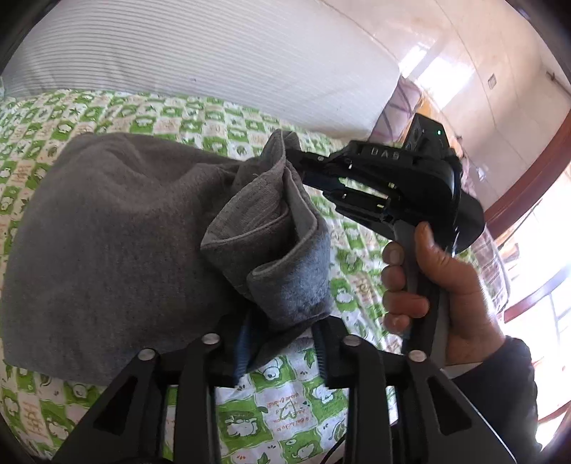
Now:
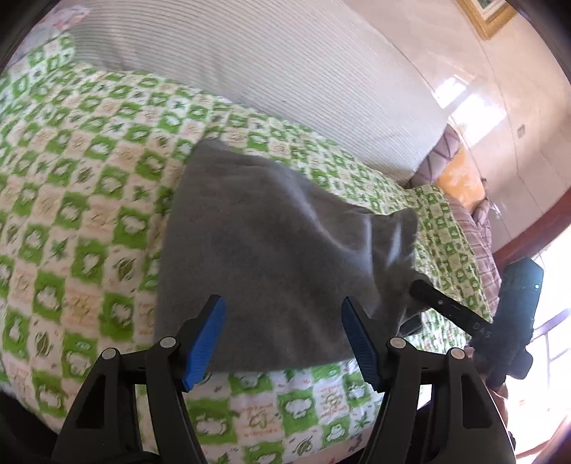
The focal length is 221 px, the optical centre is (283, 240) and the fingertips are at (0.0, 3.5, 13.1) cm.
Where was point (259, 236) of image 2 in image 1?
[53, 217]
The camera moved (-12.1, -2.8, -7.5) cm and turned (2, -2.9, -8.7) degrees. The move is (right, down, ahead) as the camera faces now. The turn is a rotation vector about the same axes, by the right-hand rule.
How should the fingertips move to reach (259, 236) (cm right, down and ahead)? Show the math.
Same point in image 1: (53, 217)
Lens distortion: too large to triangulate
Depth by eye: about 17.2 cm
Right of the camera = (x - centre x) * depth / focal length = (259 - 283) * 17.2 / 221 = -1.9 cm
Down from the camera = (y - centre y) * depth / focal length = (236 - 240) * 17.2 / 221 = -0.3 cm
From the fingertips = (right, down, depth) - fingertips = (-1.9, -0.3, 17.2) - (0.0, 3.5, 13.1) = (-1.9, -3.8, 4.1) cm
Between the fingers? no
